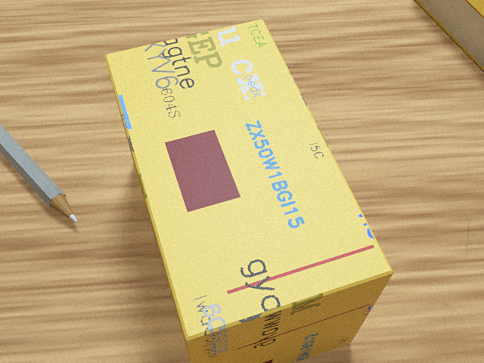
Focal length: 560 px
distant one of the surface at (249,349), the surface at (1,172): the surface at (1,172)
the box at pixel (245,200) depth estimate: 181 millimeters
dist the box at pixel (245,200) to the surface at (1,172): 151 millimeters
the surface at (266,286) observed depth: 165 millimeters
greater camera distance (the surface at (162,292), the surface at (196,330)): the surface at (162,292)
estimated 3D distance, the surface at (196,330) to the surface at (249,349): 36 millimeters
